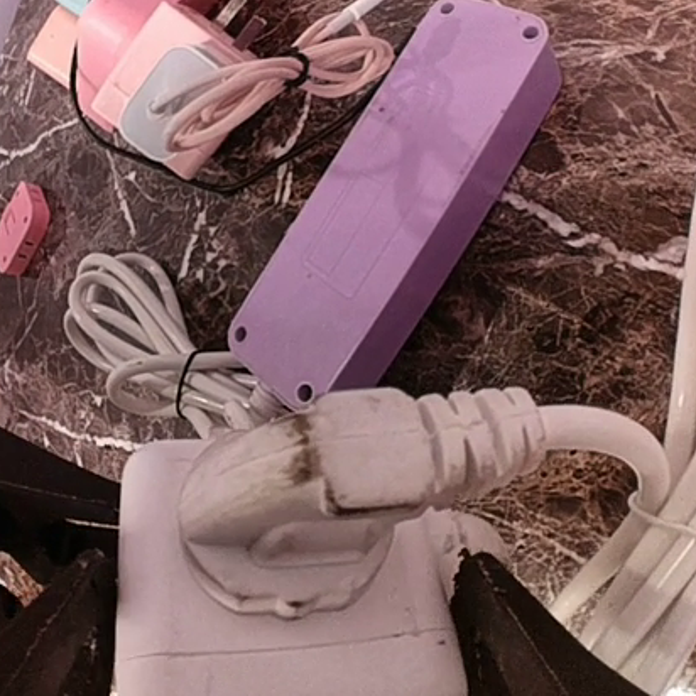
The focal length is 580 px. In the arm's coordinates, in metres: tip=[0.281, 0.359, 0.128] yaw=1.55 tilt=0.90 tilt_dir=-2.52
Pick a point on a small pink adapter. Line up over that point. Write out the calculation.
Small pink adapter: pixel (19, 235)
Going straight down, the gripper lands at: (289, 585)
Gap right in the image ~ -0.332 m
Gap up in the image ~ 0.165 m
Image right, in the arm's axes = (cos(yaw), sin(yaw)) = (cos(1.55), sin(1.55)) = (0.021, 1.000)
Image up, in the arm's axes = (-sin(yaw), cos(yaw)) = (-1.000, 0.021)
Move = gap right * image right + gap up * image up = -0.332 * (0.021, 1.000) + 0.165 * (-1.000, 0.021) = (-0.172, -0.329) m
Target = tip + move = (0.281, 0.359) + (-0.172, -0.329) = (0.109, 0.030) m
Distance to move = sqrt((-0.172)**2 + (-0.329)**2) = 0.371 m
Already lined up (within 0.02 m)? 0.371 >= 0.02, so no
